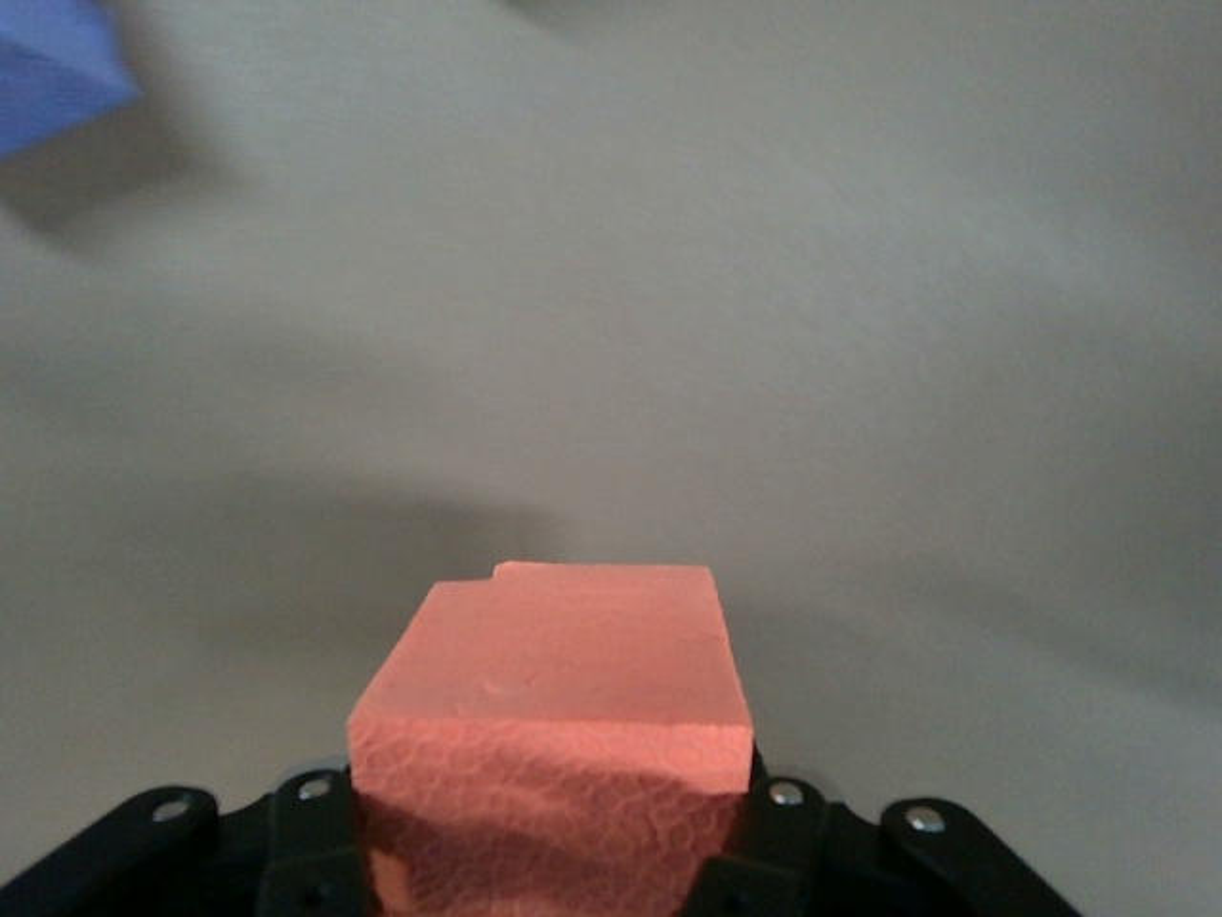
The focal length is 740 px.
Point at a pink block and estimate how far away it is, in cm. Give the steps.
Position in the image: (548, 736)
Opposite edges: (350, 740), (751, 740)
Size in the image = 751 − 350 = 401 px
True size ≈ 6.1 cm
Depth = focal length × true size / size in the image = 740 × 6.1 / 401 = 11.3 cm
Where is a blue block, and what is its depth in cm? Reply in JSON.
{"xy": [65, 77], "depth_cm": 20.1}
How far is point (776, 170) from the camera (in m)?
0.239
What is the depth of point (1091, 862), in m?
0.297
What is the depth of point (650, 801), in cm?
11.3
